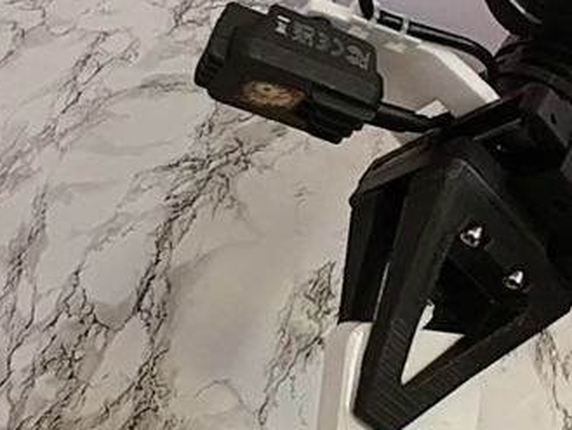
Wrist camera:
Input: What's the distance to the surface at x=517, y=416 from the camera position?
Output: ~37 cm
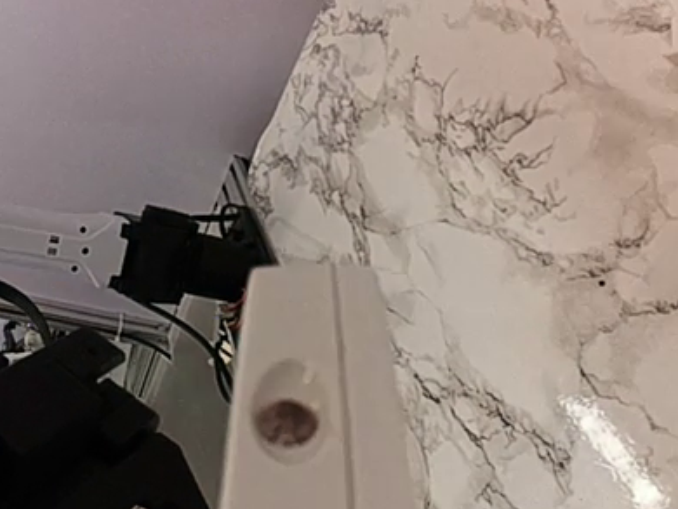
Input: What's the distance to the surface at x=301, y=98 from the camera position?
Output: ~61 cm
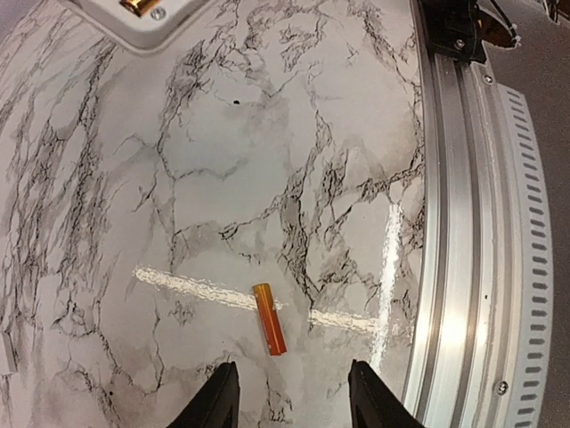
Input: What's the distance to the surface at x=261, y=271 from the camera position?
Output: ~18 cm
